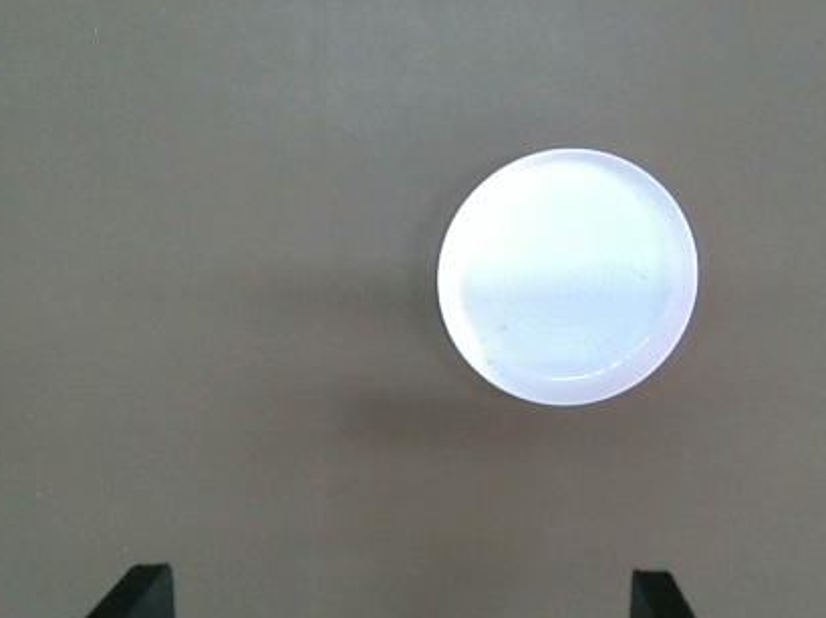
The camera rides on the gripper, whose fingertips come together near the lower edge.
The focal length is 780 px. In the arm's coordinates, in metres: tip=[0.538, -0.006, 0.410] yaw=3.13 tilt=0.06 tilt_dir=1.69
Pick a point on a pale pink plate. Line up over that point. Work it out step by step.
Pale pink plate: at (567, 278)
Going straight down, the gripper lands at: (435, 290)
Error right in the image ~ 0.095 m
Error up in the image ~ 0.009 m
Image right, in the arm's axes = (cos(yaw), sin(yaw)) = (cos(3.13), sin(3.13)) = (-1.000, 0.012)
Image up, in the arm's axes = (-sin(yaw), cos(yaw)) = (-0.012, -1.000)
Move = error right * image right + error up * image up = 0.095 * (-1.000, 0.012) + 0.009 * (-0.012, -1.000) = (-0.095, -0.008) m
Target = tip + move = (0.538, -0.006) + (-0.095, -0.008) = (0.443, -0.014) m
Distance to move = sqrt((-0.095)**2 + (-0.008)**2) = 0.095 m
Already lined up (within 0.02 m)? 0.095 >= 0.02, so no
